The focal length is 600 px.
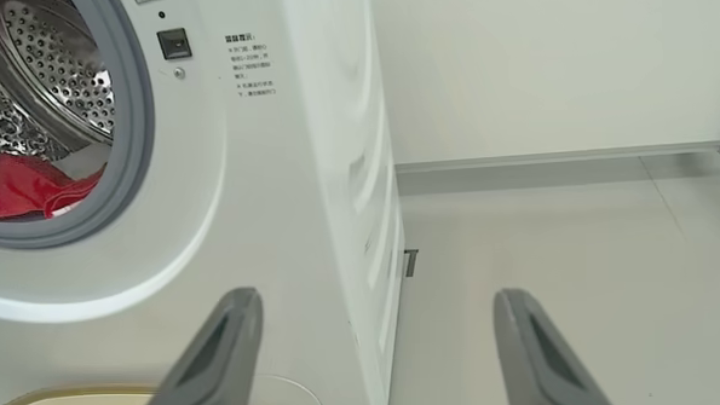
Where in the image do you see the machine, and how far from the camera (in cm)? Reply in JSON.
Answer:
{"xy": [275, 221], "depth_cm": 49.5}

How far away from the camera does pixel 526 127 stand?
104.9 centimetres

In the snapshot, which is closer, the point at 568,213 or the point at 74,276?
the point at 74,276

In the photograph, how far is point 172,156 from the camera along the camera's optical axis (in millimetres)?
496

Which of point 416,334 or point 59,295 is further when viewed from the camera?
point 416,334

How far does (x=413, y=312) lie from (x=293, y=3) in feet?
1.695

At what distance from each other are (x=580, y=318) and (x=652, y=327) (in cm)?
8.8

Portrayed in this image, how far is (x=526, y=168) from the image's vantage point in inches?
47.09

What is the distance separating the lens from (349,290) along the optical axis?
1.744 feet

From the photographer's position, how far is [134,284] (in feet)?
1.810

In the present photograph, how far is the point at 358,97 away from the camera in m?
0.668

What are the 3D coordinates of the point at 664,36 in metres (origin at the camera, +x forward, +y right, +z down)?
(0.959, 0.467, -0.251)

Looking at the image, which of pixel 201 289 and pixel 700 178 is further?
pixel 700 178

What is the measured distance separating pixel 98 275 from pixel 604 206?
0.818 meters

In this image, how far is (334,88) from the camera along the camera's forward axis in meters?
0.546

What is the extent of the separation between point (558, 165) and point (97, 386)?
93.3 cm

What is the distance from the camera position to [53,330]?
0.570 metres

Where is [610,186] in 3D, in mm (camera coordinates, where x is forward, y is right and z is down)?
(1082, 447, -26)
